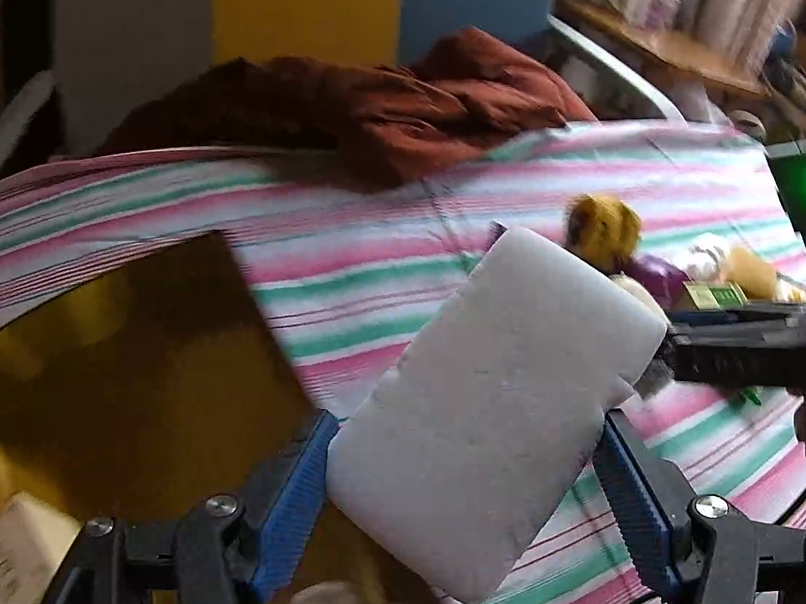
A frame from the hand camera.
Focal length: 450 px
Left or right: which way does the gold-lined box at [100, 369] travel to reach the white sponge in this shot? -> Right.
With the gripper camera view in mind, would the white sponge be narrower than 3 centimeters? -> No.
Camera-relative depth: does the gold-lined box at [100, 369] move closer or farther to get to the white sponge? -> Closer.
